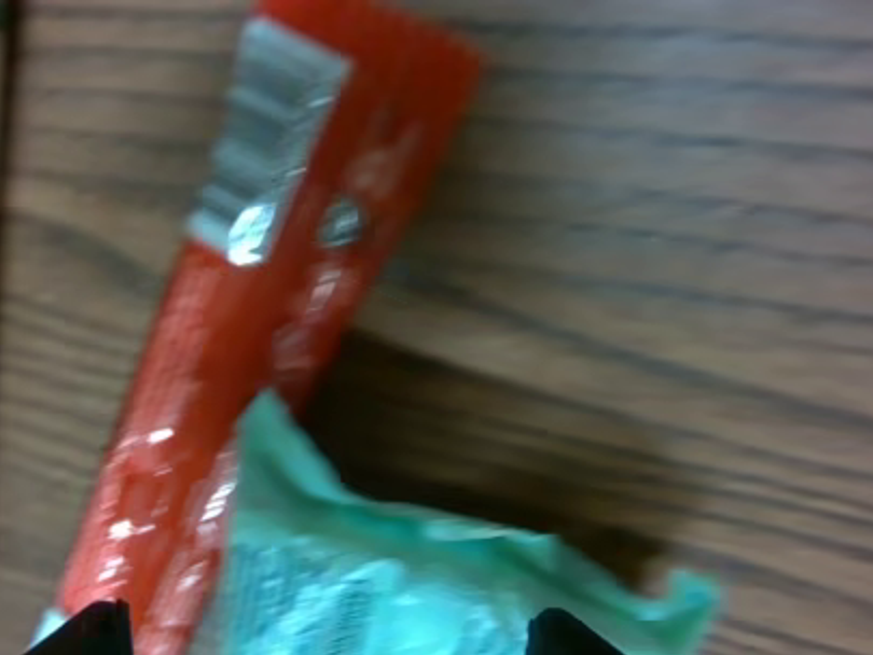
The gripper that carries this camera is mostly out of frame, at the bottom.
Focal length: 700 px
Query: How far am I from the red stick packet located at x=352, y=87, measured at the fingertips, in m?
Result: roughly 0.077 metres
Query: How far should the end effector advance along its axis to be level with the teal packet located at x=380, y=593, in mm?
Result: roughly 11 millimetres
